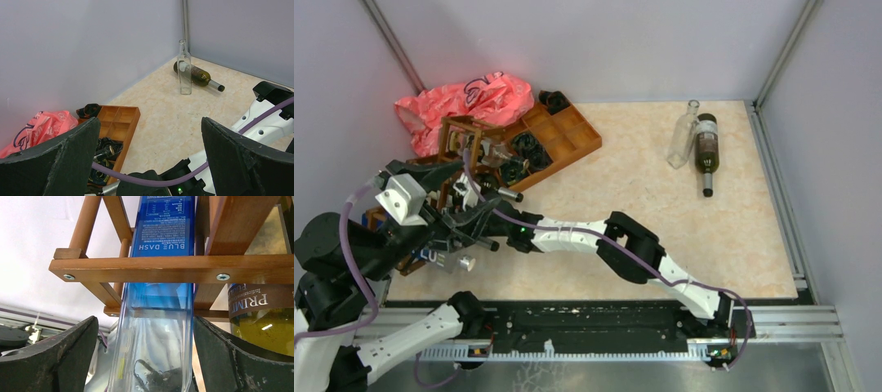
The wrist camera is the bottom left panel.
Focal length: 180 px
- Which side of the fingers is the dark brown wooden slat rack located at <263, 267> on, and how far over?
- right 6cm
